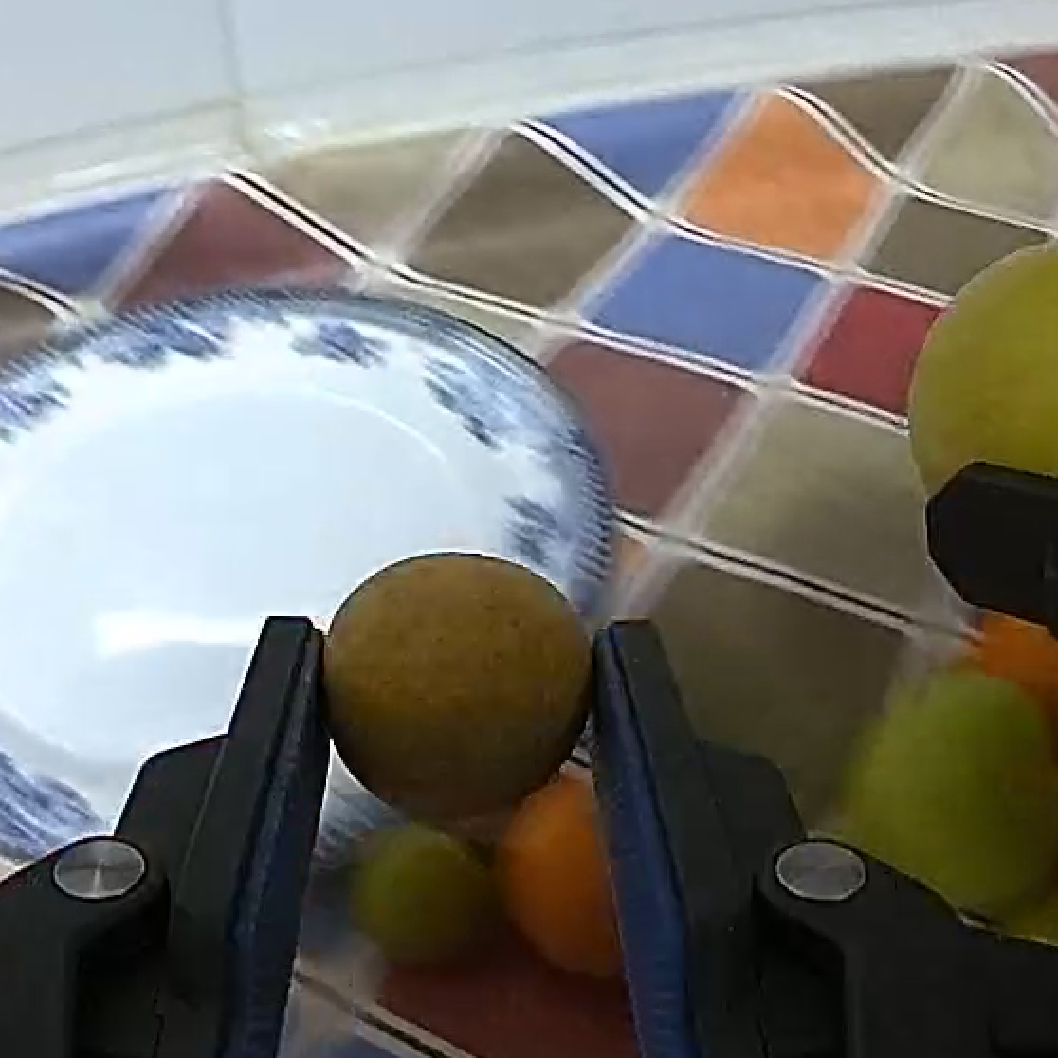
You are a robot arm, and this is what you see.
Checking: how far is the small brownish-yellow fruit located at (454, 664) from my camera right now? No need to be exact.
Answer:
approx. 11 cm
